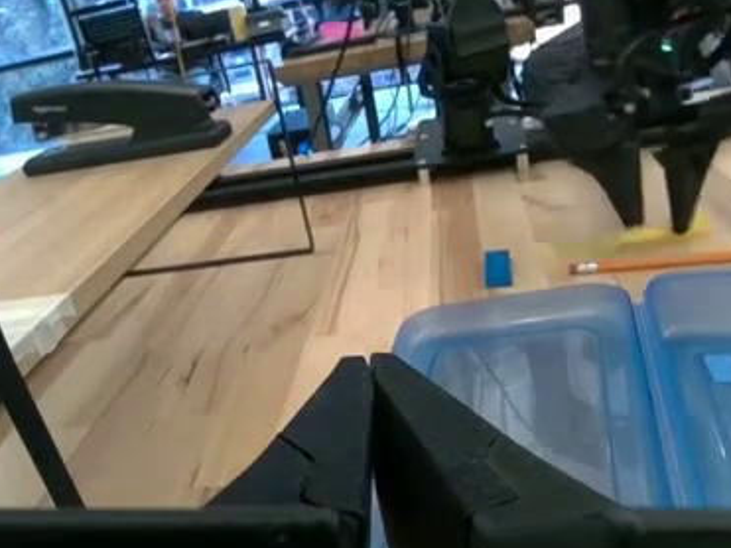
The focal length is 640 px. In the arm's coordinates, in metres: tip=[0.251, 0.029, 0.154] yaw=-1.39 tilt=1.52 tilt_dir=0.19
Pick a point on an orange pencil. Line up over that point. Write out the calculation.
Orange pencil: pixel (611, 265)
Where the gripper would land: below the picture
Error right in the picture ≈ 0.188 m
Error up in the picture ≈ 0.344 m
Picture right, in the arm's axes = (cos(yaw), sin(yaw)) = (cos(-1.39), sin(-1.39)) = (0.180, -0.984)
Picture up, in the arm's axes = (-sin(yaw), cos(yaw)) = (0.984, 0.180)
Move = error right × picture right + error up × picture up = 0.188 × (0.180, -0.984) + 0.344 × (0.984, 0.180) = (0.372, -0.123) m
Goal = tip + move = (0.251, 0.029) + (0.372, -0.123) = (0.623, -0.094) m
Distance to move = √(0.372² + (-0.123)²) = 0.392 m
Lined up before moving (within 0.02 m)? 0.392 ≥ 0.02, so no
